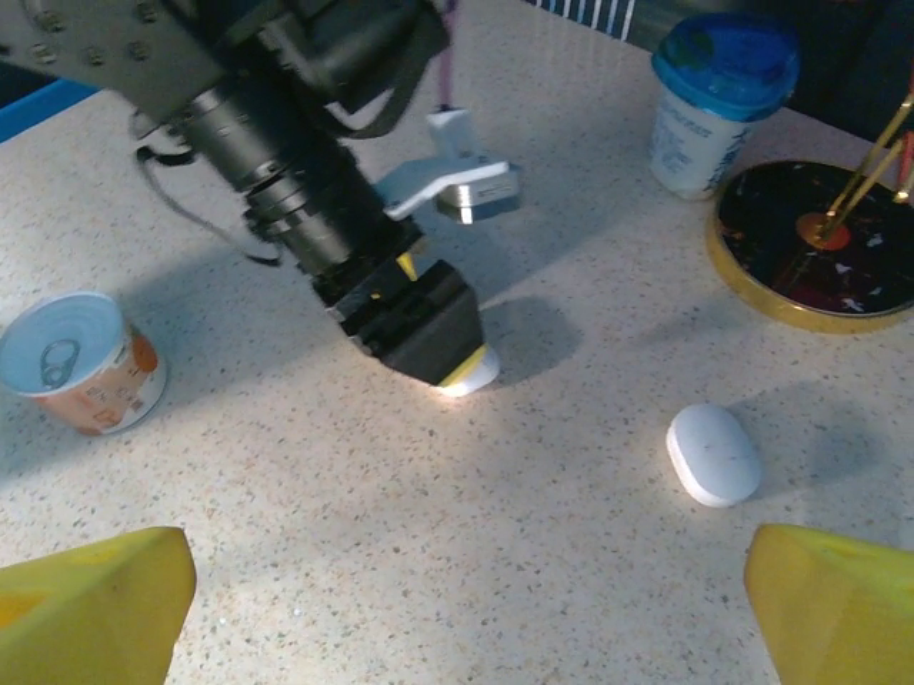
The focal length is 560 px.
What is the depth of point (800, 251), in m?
0.394
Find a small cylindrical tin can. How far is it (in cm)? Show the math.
Pixel: (74, 357)
Opposite edges: (53, 412), (117, 306)
Size in pixels = sqrt((117 - 53)^2 + (412 - 306)^2) = 124 px
Actual size ≈ 7.3 cm
Depth = focal length * actual size / size in pixels = 560 * 7.3 / 124 = 33.0 cm
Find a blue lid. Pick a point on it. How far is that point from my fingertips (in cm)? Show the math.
Where the fingertips would meet: pixel (467, 555), depth ≈ 9.3 cm
Blue lid: pixel (731, 64), depth ≈ 37.8 cm
Forward = object depth - fingertip depth = 37.8 - 9.3 = 28.5 cm
Right of the fingertips ≈ 18.5 cm
Down from the fingertips ≈ -22.8 cm
Total distance = sqrt(forward^2 + right^2 + down^2) = sqrt(28.5^2 + 18.5^2 + (-22.8)^2) = 40.9 cm
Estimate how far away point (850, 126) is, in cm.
48.3
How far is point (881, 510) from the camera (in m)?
0.319
